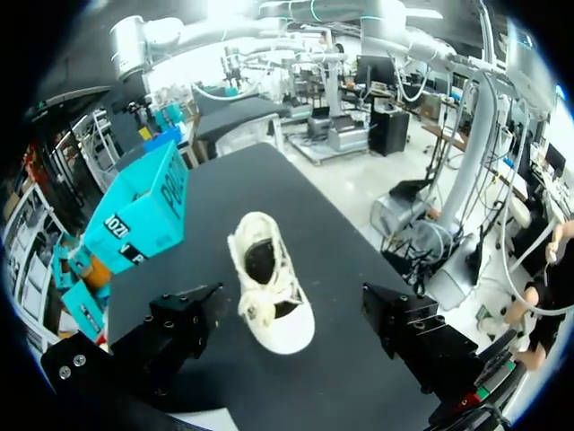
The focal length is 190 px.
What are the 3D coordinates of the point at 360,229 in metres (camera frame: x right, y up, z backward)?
(0.446, -0.055, -1.185)

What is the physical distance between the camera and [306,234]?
0.39m

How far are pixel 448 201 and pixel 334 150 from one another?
150.4 centimetres

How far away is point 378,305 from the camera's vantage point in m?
0.08

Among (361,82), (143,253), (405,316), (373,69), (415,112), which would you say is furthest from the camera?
(415,112)

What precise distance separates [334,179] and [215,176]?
1344 mm

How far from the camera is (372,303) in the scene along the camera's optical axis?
88mm

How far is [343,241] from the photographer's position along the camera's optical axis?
0.36 meters

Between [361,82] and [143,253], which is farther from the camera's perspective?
[361,82]

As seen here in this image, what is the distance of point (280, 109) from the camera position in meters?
1.24

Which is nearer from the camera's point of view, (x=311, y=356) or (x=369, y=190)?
(x=311, y=356)

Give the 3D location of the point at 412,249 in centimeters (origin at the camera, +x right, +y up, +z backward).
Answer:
(70.4, -16.6, -95.3)

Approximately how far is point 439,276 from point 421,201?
0.48 m

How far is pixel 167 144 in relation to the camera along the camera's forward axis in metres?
0.56

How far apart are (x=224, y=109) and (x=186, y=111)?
0.79 meters

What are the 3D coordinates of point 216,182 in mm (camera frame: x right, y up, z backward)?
(-251, 126, -584)

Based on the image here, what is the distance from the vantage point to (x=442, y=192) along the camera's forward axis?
143.2 centimetres

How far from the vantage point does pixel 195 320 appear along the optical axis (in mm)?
70

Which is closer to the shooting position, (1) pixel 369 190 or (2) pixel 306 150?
(1) pixel 369 190

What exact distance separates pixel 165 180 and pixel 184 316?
18.55 inches

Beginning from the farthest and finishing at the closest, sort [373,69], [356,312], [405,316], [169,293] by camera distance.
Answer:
[373,69]
[169,293]
[356,312]
[405,316]

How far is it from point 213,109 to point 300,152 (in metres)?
1.18

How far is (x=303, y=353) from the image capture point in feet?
0.76
